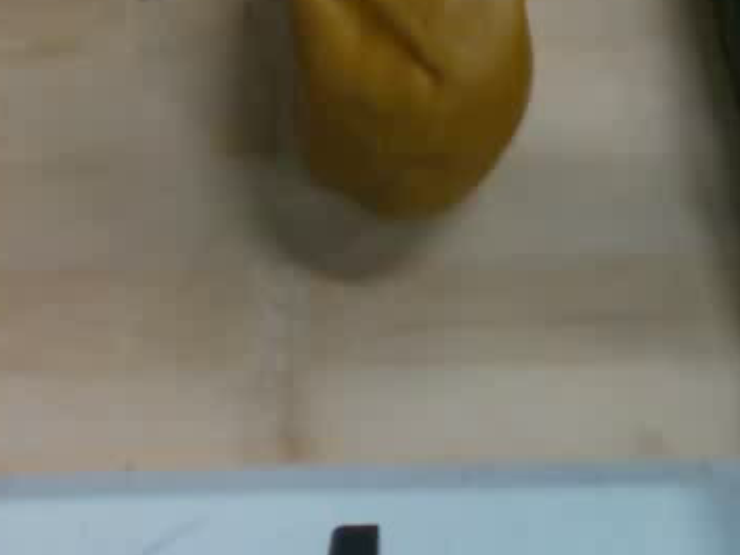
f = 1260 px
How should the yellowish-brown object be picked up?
Grip gently around its sides

The point at pixel column 26, row 254 is it farther from camera than the surface at column 441, row 122?
Yes.

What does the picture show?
A blurry close-up shows a rounded, yellowish-brown object on a pale wood-grain surface, with a dark shape at the right edge and a whitish area with a small black piece at the bottom.

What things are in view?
Yellowish-brown rounded object, pale wood-grain surface, dark shape, whitish area, small black piece

600 mm: is the surface at column 388, row 223 farther than that from the camera?
No.

